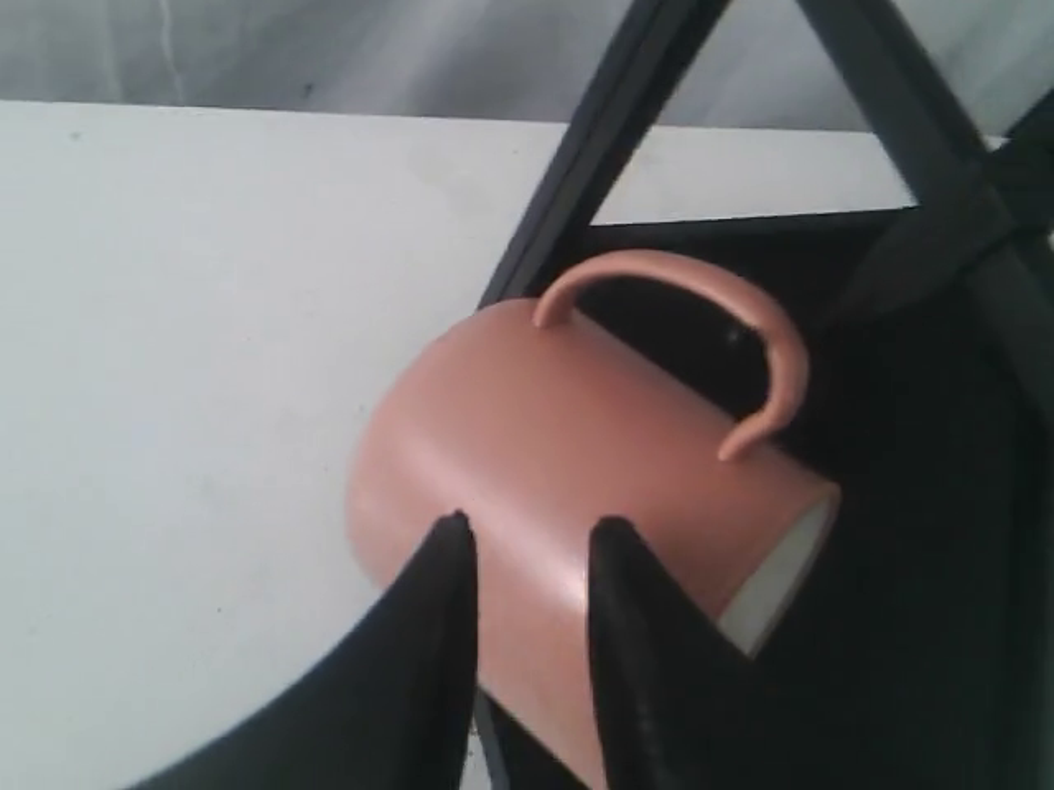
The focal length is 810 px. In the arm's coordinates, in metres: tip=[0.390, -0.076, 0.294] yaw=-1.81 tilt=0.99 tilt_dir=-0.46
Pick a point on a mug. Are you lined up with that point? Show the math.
Mug: at (577, 478)
Going straight down, the gripper lands: below the image
Gap right in the image ≈ 0.017 m
Gap up in the image ≈ 0.029 m
Image right, in the arm's axes = (cos(yaw), sin(yaw)) = (cos(-1.81), sin(-1.81)) = (-0.237, -0.972)
Image up, in the arm's axes = (-sin(yaw), cos(yaw)) = (0.972, -0.237)
Move = gap right × image right + gap up × image up = 0.017 × (-0.237, -0.972) + 0.029 × (0.972, -0.237) = (0.024, -0.023) m
Target = tip + move = (0.390, -0.076) + (0.024, -0.023) = (0.414, -0.099) m
Distance to move = √(0.024² + (-0.023)²) = 0.033 m
Lined up (within 0.02 m)? 0.033 ≥ 0.02, so no
